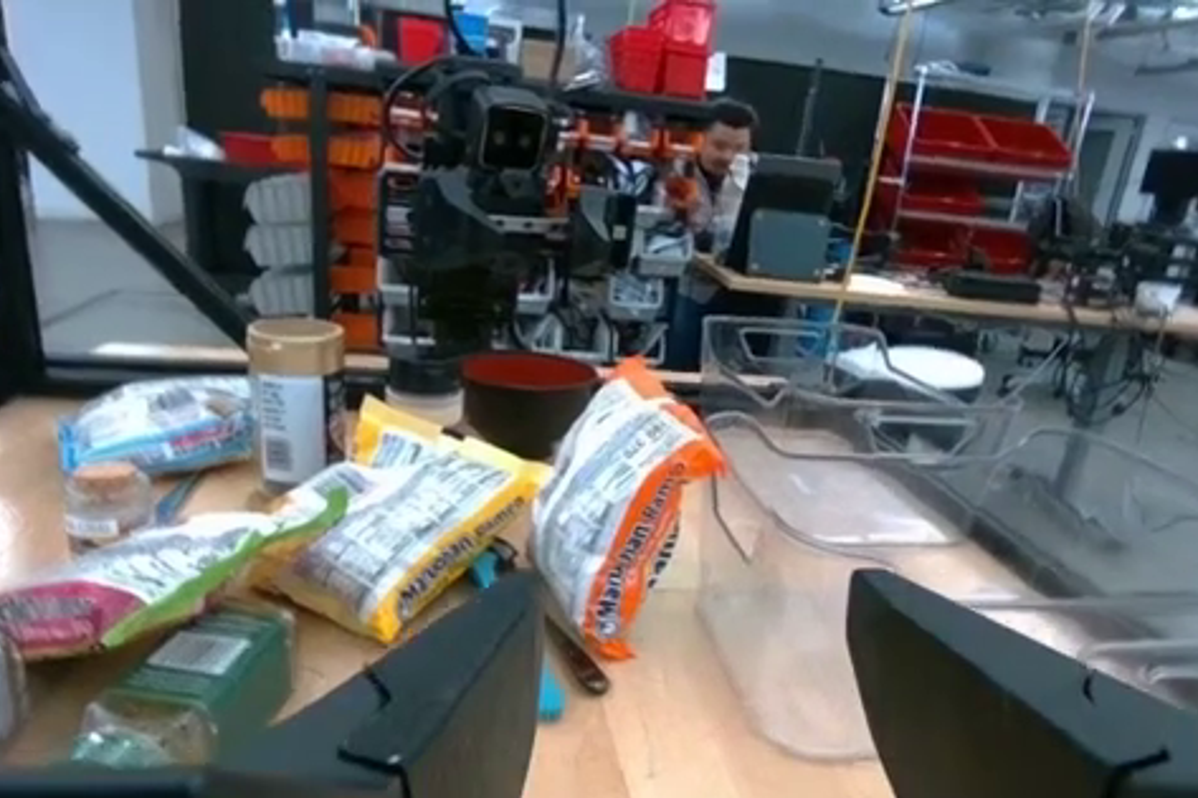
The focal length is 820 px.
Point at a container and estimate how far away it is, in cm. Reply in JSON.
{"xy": [297, 343], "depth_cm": 50.0}
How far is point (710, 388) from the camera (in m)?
0.707
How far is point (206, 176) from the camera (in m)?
3.389
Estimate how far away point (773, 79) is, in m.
4.106
